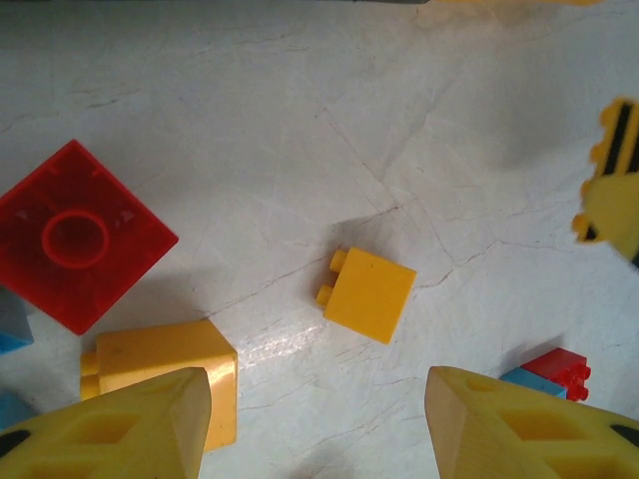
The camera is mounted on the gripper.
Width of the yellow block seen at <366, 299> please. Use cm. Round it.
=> 3 centimeters.
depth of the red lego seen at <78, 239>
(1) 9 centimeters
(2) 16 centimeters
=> 1
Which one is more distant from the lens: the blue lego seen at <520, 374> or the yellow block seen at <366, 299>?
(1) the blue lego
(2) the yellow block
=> 1
